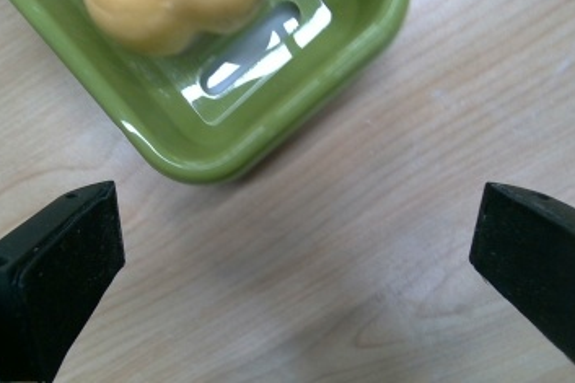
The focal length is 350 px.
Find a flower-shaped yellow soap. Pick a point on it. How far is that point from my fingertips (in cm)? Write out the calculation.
Where the fingertips would meet: at (289, 211), depth ≈ 11.4 cm
Flower-shaped yellow soap: at (153, 20), depth ≈ 9.9 cm
Forward = object depth - fingertip depth = 9.9 - 11.4 = -1.5 cm
Right of the fingertips ≈ -3.9 cm
Down from the fingertips ≈ -5.5 cm
Distance = sqrt(forward^2 + right^2 + down^2) = sqrt((-1.5)^2 + (-3.9)^2 + (-5.5)^2) = 6.9 cm
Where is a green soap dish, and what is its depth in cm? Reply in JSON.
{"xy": [204, 106], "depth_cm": 13.1}
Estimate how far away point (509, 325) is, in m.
0.138
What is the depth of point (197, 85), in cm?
13.0
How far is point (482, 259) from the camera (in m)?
0.085
